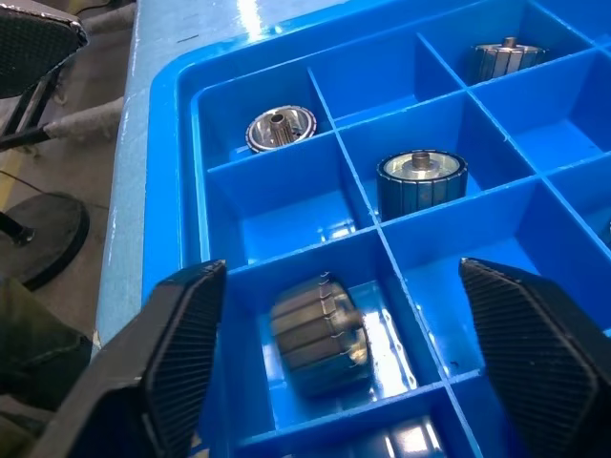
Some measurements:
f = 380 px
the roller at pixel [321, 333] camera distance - 0.113 m
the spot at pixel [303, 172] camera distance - 0.163 m
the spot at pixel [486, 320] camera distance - 0.090 m
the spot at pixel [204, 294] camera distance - 0.082 m
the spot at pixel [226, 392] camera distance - 0.098 m
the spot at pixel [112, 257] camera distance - 0.197 m
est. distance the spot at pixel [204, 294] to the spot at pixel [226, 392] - 0.032 m
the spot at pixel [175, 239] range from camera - 0.119 m
